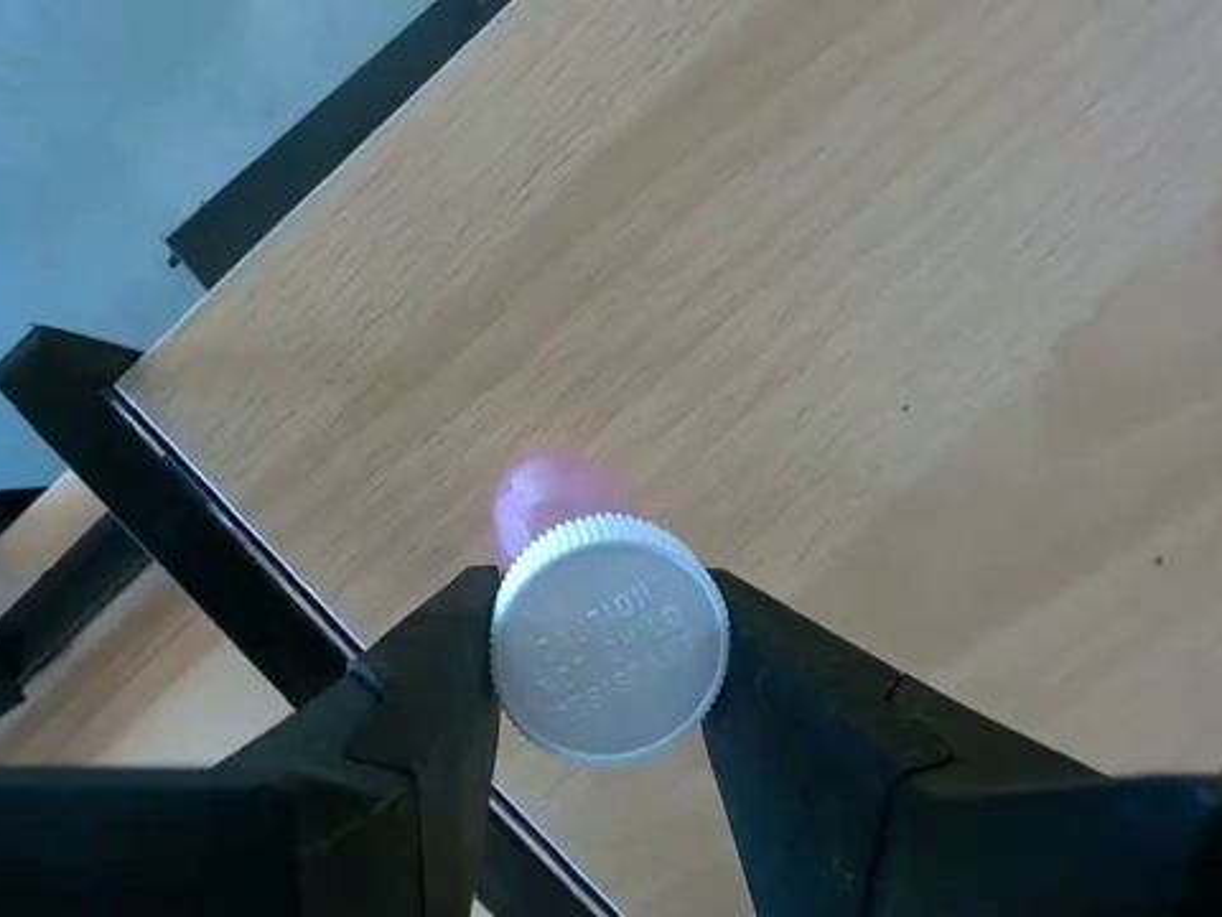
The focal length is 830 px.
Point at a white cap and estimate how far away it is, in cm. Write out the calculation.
Location: (612, 610)
Edges: (609, 515), (609, 762)
Span in the image = 762 - 515 = 247 px
Physical span ~ 2.7 cm
Distance from the camera = focal length * physical span / span in the image = 830 * 2.7 / 247 = 9.1 cm
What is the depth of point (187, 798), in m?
0.03
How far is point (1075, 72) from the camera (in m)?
0.15
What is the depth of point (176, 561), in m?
0.13
